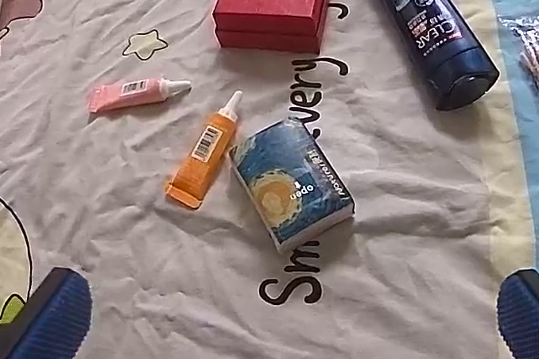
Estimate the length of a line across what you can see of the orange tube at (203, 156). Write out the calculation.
Physical span ~ 7.9 cm
Edge pixels: (178, 204), (239, 91)
Apparent span = sqrt((239 - 178)**2 + (204 - 91)**2) = 128 px
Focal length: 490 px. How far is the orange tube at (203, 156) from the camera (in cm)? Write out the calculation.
Depth = focal length * physical span / apparent span = 490 * 7.9 / 128 = 30.2 cm
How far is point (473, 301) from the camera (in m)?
0.236
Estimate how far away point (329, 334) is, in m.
0.241
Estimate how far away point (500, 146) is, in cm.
27.4
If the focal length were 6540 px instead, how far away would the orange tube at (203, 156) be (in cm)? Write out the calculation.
Depth = focal length * physical span / apparent span = 6540 * 7.9 / 128 = 403.6 cm
